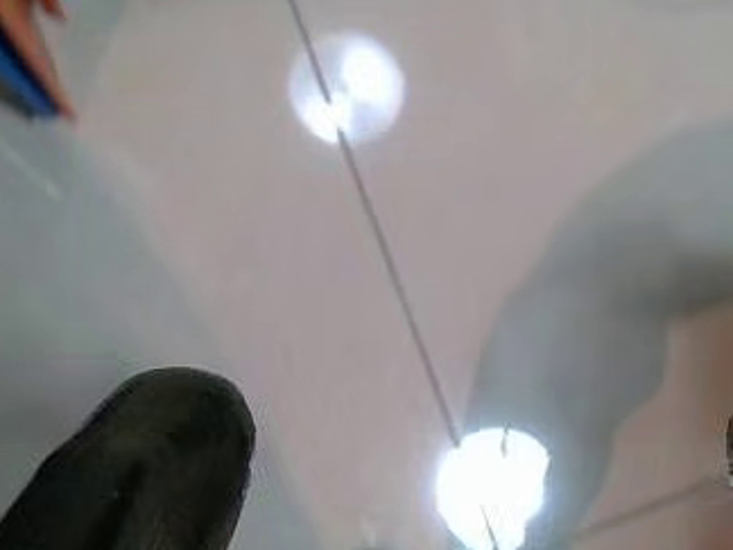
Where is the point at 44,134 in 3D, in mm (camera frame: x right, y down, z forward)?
(-235, -102, 683)

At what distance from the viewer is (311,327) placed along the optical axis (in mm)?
674

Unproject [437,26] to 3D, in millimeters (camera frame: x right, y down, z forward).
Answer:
(56, -192, 713)

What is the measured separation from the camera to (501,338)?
680 mm

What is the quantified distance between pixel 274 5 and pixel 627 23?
27.5cm

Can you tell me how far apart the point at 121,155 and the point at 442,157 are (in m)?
0.239

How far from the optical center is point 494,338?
26.76 inches

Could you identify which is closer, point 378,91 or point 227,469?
point 227,469

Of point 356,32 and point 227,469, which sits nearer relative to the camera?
point 227,469

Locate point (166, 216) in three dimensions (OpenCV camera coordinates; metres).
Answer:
(-0.146, -0.042, 0.679)

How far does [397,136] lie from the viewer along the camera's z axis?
70.0 centimetres

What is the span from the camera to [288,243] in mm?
683

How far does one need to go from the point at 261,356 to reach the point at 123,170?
0.170 m

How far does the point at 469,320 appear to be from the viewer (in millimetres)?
681

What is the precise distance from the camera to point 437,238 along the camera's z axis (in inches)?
27.14

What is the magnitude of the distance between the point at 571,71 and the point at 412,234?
180mm

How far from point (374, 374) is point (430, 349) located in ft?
0.151

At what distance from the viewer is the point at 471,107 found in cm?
70.5

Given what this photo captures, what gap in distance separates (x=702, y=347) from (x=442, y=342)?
20.1 centimetres

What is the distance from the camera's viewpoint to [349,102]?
703mm
